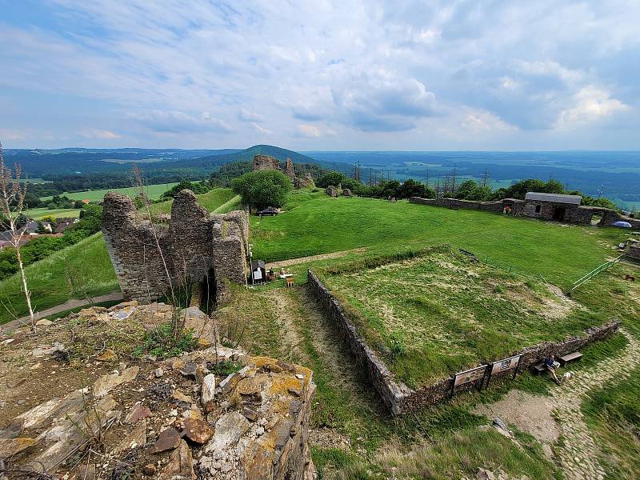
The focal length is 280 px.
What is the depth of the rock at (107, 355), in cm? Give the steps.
Edge pixels: (97, 357), (117, 357)
Actual size ≈ 36.1 cm
Apparent size = 117 - 97 = 20 px
Distance = focal length · actual size / apparent size = 280 · 36.1 / 20 = 505.4 cm
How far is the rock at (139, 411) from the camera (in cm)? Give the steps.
Edge pixels: (124, 421), (150, 410)
Actual size ≈ 38.5 cm
Apparent size = √((150 - 124)² + (421 - 410)²) = 28 px
Distance = focal length · actual size / apparent size = 280 · 38.5 / 28 = 385.0 cm
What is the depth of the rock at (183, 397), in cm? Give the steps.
Edge pixels: (172, 393), (191, 401)
Actual size ≈ 31.1 cm
Apparent size = √((191 - 172)² + (401 - 393)²) = 21 px
Distance = focal length · actual size / apparent size = 280 · 31.1 / 21 = 414.7 cm
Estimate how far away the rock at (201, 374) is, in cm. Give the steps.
Edge pixels: (202, 364), (198, 382)
Actual size ≈ 31.7 cm
Apparent size = √((202 - 198)² + (382 - 364)²) = 18 px
Distance = focal length · actual size / apparent size = 280 · 31.7 / 18 = 493.1 cm
